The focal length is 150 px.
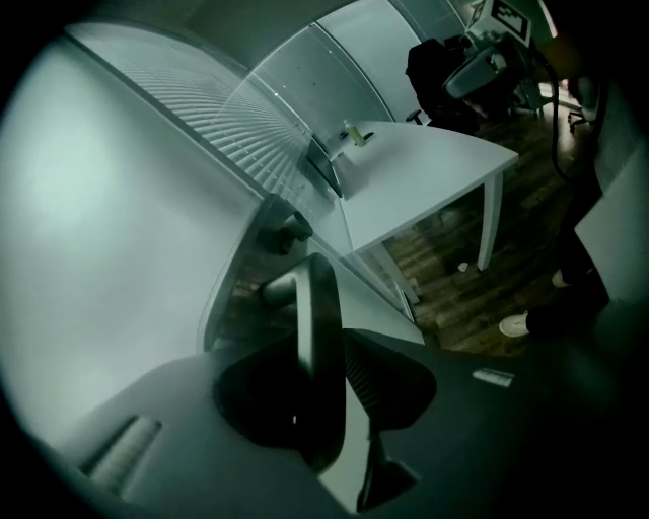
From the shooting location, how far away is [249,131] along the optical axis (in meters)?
0.347

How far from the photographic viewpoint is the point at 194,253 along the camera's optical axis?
12.0 centimetres

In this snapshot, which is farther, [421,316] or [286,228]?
[421,316]

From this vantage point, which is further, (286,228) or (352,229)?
(352,229)

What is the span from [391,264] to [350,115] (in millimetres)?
2369

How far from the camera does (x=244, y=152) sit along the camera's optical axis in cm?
28.0

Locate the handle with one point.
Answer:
(315,305)

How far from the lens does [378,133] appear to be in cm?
85.5

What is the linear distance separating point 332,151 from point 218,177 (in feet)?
4.979

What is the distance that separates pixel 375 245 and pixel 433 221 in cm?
93.8

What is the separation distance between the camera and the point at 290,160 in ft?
1.593

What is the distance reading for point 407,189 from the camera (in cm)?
43.1

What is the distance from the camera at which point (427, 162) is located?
0.424m

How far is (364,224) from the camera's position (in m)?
0.480

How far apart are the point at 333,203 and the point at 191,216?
0.526 m

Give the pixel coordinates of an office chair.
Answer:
[431, 74]

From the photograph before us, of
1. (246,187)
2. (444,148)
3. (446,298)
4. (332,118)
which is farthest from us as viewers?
(332,118)

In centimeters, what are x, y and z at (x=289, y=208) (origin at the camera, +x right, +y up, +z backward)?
(-3.6, 5.0, -15.3)

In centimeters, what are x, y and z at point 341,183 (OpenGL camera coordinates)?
(8.9, 38.5, -76.4)
